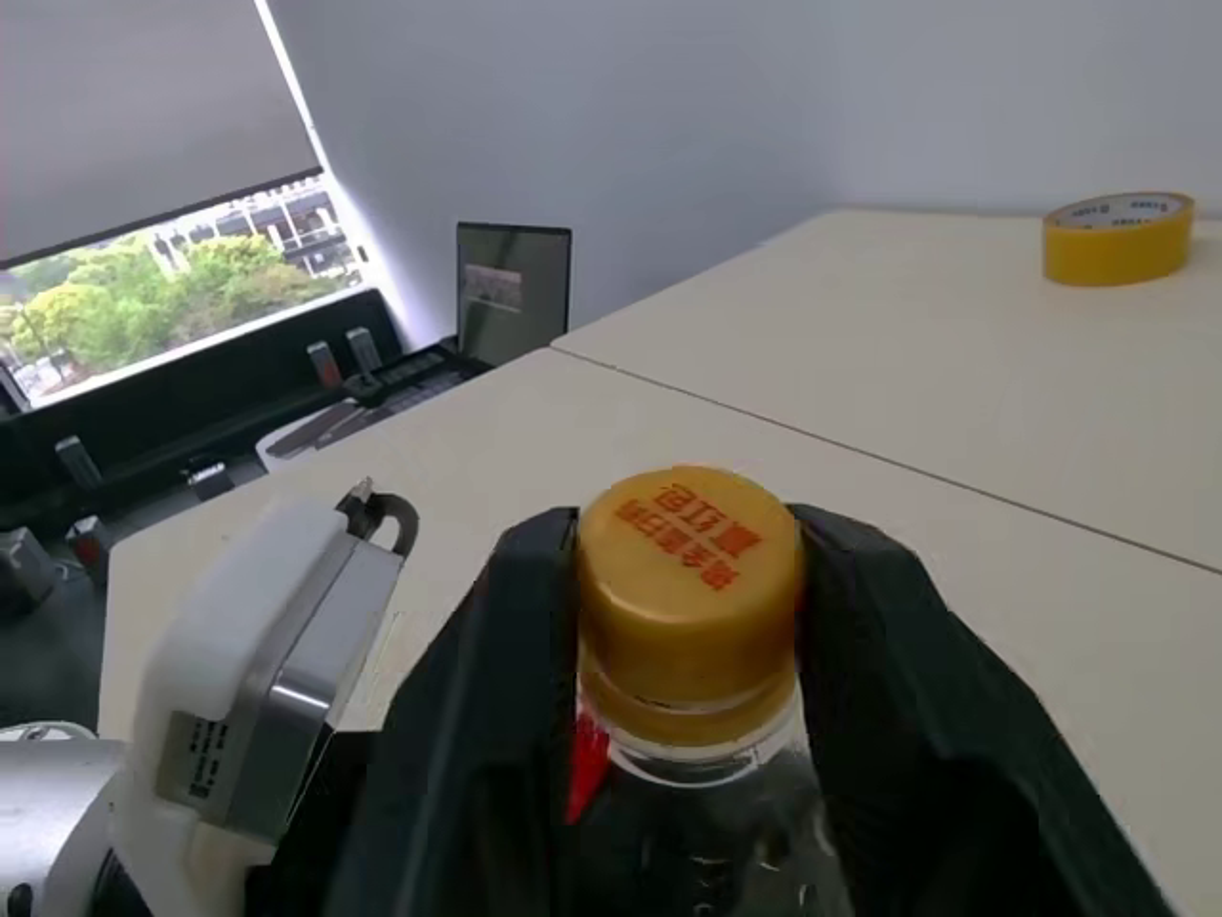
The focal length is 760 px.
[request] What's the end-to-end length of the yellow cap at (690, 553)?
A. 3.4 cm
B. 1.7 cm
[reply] A
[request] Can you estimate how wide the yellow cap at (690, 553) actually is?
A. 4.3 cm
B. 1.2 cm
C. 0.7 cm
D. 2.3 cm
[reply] D
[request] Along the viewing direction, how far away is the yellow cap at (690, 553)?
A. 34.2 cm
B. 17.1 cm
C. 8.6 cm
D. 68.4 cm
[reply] C
